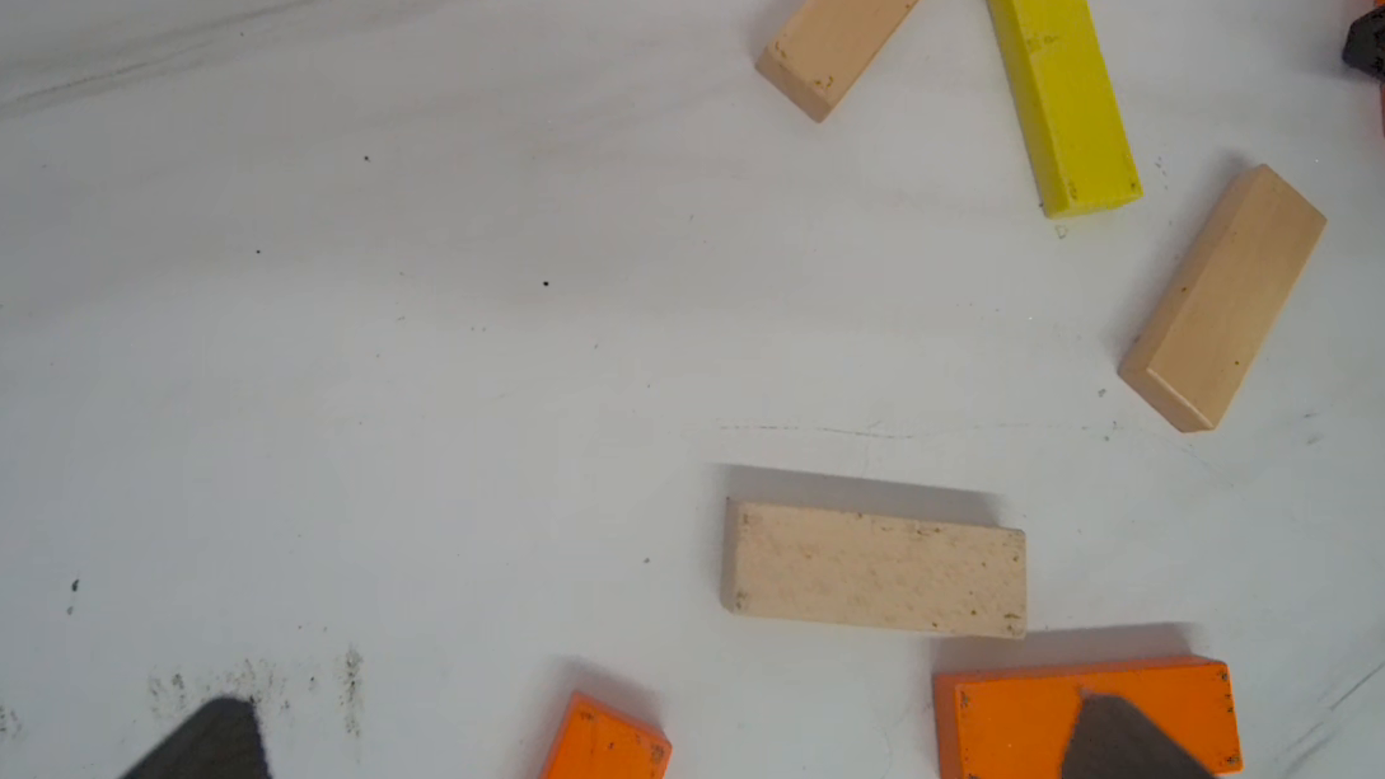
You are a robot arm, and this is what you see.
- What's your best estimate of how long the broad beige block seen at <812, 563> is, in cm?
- 8.9 centimetres end to end.
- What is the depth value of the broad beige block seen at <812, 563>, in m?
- About 0.242 metres from the camera.
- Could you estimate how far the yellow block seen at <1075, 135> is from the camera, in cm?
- It's roughly 28.7 centimetres from the lens.
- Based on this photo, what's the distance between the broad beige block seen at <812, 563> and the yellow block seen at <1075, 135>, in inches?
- Roughly 6.3 inches in a straight line.
